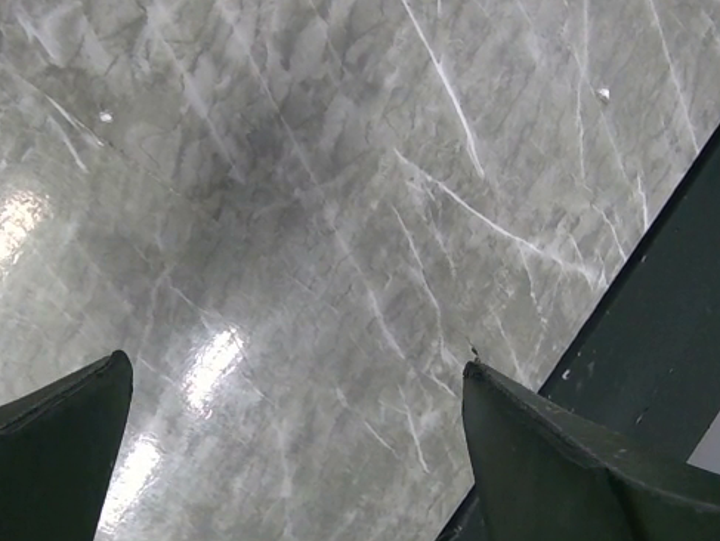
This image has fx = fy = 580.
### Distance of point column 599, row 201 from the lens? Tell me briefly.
About 0.322 m from the camera.

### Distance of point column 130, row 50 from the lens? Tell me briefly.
Around 0.227 m.

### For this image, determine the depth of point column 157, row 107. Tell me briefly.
Approximately 0.233 m.

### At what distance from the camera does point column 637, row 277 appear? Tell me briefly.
Roughly 0.337 m from the viewpoint.

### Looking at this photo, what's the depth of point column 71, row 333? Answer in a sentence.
That's 0.230 m.

